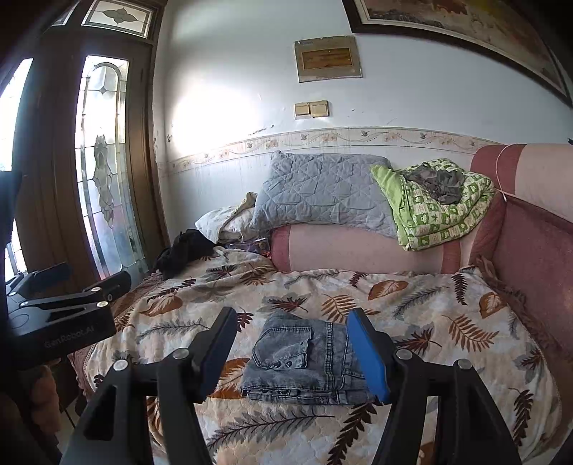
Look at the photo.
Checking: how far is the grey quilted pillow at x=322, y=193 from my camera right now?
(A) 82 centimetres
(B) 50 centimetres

(A) 82 centimetres

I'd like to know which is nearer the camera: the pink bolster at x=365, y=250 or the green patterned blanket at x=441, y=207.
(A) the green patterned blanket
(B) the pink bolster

(A) the green patterned blanket

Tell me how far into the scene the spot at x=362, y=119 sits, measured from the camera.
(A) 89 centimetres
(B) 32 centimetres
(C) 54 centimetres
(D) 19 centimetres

(A) 89 centimetres

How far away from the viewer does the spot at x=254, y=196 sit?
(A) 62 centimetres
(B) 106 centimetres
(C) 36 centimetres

(B) 106 centimetres

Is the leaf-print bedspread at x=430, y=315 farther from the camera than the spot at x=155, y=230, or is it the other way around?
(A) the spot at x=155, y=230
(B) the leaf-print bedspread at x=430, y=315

(A) the spot at x=155, y=230

